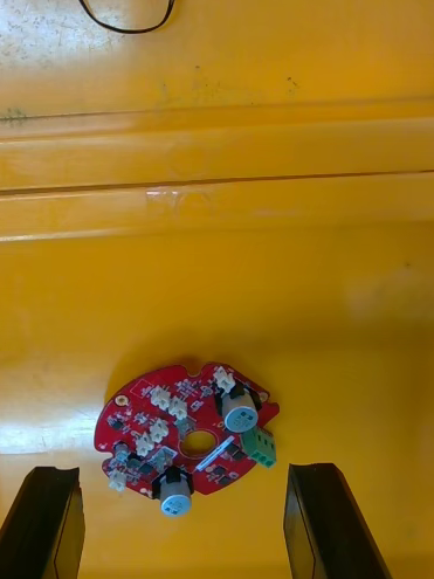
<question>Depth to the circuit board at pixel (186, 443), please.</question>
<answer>24.4 centimeters.</answer>
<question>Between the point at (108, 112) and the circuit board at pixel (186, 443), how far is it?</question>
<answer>16.7 centimeters.</answer>
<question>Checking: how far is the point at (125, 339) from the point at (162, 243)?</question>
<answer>5.3 centimeters.</answer>
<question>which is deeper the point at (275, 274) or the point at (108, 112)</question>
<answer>The point at (275, 274).</answer>
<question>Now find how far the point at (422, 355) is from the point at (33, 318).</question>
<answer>19.4 centimeters.</answer>
